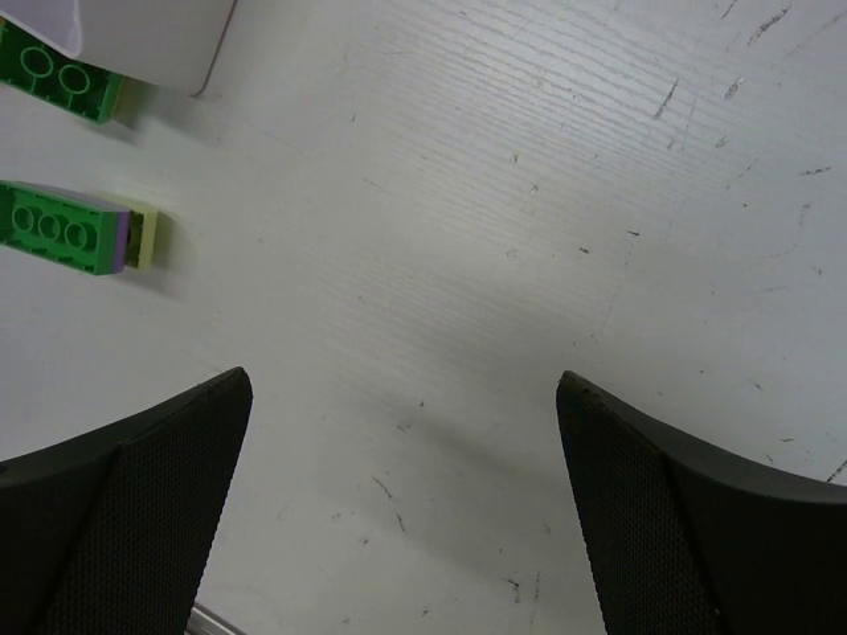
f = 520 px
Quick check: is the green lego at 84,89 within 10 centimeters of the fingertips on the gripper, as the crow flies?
nope

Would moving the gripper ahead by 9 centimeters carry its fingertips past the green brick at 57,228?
nope

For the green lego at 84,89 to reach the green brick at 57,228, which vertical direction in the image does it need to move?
down

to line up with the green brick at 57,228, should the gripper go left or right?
left

